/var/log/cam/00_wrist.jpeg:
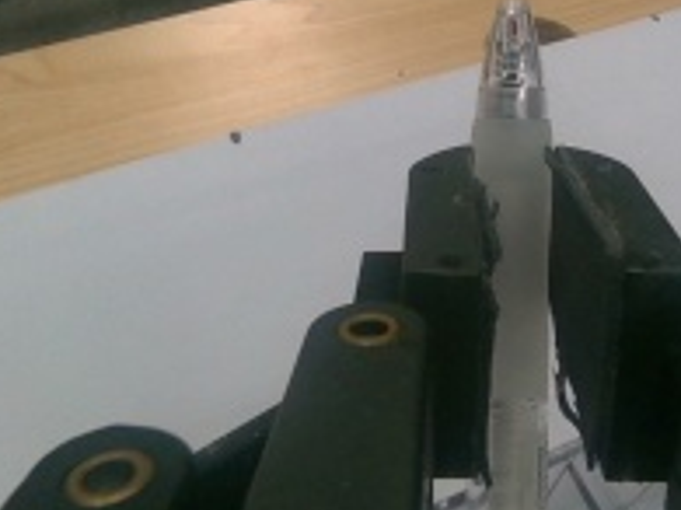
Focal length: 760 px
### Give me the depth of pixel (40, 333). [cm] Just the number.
25.7

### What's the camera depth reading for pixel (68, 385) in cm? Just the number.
24.7

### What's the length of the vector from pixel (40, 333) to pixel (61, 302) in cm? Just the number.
1.2

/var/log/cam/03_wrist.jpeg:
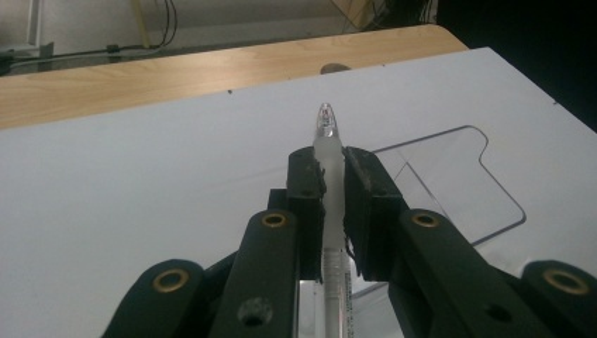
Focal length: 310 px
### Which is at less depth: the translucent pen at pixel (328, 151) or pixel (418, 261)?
pixel (418, 261)

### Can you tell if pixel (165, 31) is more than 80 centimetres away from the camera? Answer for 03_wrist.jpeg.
Yes.

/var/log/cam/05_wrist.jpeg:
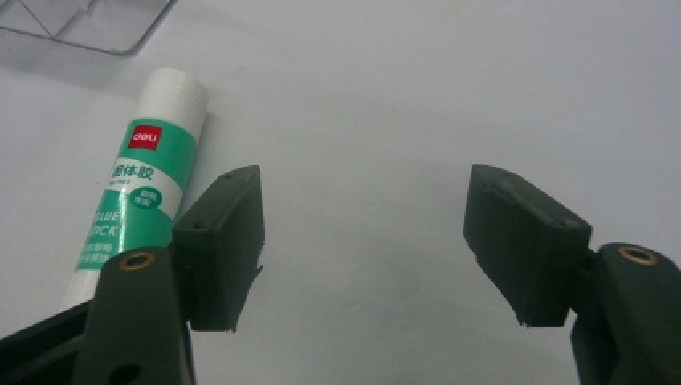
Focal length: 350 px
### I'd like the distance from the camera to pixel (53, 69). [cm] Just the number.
17.1

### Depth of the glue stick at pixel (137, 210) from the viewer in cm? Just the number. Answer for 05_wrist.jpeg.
11.4

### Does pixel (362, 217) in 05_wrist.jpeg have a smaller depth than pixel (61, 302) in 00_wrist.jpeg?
Yes.

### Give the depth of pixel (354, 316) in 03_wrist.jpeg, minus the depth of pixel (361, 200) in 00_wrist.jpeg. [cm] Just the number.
-7.4

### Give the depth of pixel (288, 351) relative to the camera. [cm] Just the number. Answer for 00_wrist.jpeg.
25.0

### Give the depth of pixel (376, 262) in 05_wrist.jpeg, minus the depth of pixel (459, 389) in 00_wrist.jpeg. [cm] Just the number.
4.9

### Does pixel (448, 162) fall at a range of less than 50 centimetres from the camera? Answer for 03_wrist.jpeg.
Yes.

